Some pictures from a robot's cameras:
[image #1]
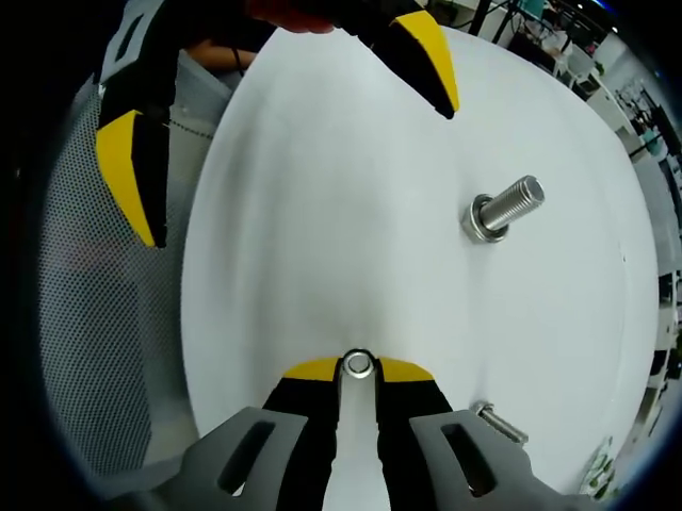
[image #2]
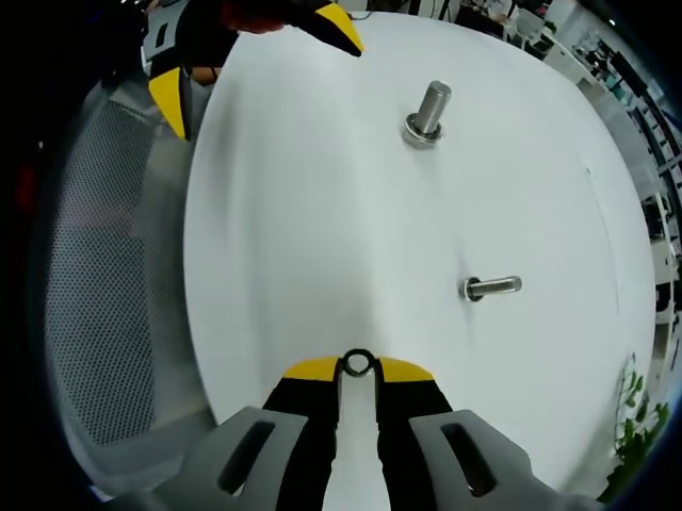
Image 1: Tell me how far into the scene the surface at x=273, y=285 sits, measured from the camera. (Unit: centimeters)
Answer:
14.3
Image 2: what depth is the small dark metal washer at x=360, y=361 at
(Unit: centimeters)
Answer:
12.5
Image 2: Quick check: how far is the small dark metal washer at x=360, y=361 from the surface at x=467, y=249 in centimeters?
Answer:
12.0
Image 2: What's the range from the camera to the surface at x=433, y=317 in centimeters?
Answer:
15.7
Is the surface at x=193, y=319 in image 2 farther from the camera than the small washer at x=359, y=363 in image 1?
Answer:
yes
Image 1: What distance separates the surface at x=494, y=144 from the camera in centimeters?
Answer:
16.8
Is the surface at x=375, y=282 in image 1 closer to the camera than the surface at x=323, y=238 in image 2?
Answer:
yes
